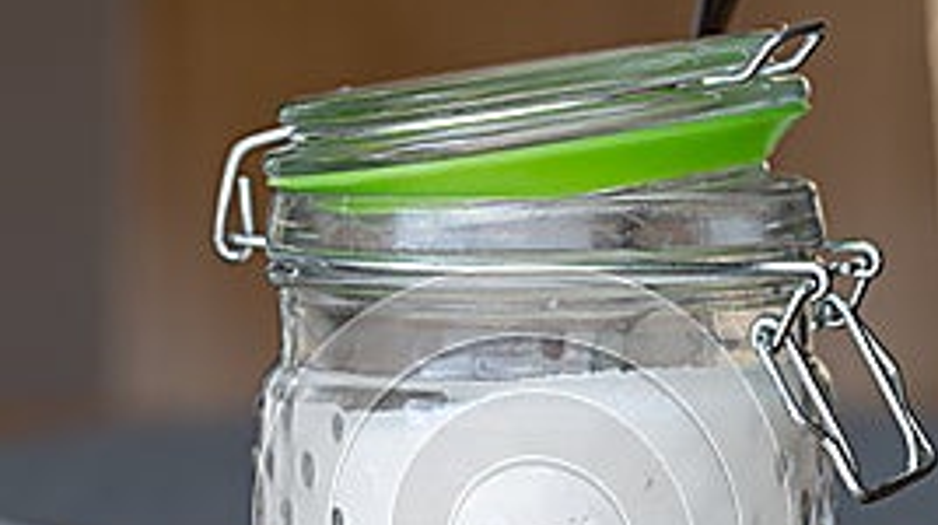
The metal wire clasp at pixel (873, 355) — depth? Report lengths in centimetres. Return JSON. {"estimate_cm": 80.7}
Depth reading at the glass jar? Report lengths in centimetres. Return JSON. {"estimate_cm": 77.1}
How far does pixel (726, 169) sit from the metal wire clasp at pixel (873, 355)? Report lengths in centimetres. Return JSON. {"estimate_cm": 5.0}
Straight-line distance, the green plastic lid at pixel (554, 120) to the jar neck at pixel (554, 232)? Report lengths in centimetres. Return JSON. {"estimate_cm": 2.1}
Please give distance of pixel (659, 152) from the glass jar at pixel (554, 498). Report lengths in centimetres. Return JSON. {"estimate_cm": 6.3}
